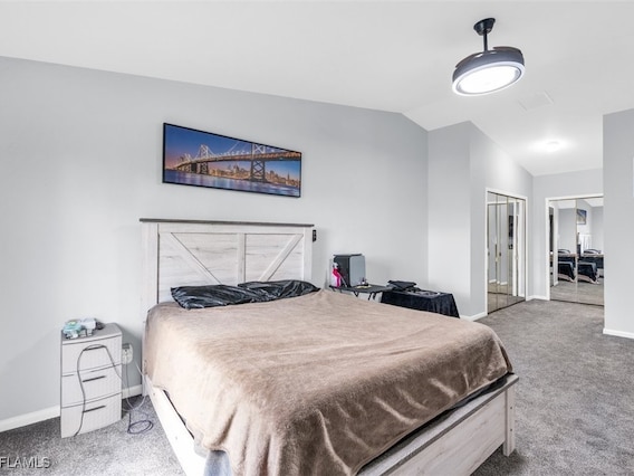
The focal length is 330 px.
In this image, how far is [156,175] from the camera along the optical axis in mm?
2739

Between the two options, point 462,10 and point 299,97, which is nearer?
point 462,10

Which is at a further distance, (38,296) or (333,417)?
(38,296)

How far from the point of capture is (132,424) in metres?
2.26

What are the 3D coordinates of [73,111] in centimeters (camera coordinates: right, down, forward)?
(-173, -90, 243)

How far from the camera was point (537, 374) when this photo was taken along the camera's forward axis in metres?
2.92

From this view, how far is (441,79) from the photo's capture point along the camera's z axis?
11.0 feet

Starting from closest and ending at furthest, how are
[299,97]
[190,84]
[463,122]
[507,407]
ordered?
[507,407] < [190,84] < [299,97] < [463,122]

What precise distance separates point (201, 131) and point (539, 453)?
11.0 ft

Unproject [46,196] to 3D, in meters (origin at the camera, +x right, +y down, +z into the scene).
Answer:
(-1.84, -0.29, 2.34)

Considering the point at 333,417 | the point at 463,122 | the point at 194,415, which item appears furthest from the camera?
the point at 463,122

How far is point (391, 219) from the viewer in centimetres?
453

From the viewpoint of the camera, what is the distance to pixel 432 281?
503 cm

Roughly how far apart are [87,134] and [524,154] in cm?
613

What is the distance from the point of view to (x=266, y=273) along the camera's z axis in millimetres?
3211

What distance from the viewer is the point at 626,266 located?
13.0 feet

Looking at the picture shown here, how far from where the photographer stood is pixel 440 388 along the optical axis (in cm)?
146

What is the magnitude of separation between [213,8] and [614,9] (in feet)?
9.43

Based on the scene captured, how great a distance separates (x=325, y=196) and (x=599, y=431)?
3017mm

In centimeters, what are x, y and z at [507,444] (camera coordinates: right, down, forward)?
(109, 118, 185)

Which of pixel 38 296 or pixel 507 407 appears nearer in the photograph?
pixel 507 407

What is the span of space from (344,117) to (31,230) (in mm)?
3115

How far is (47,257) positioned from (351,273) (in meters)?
2.61
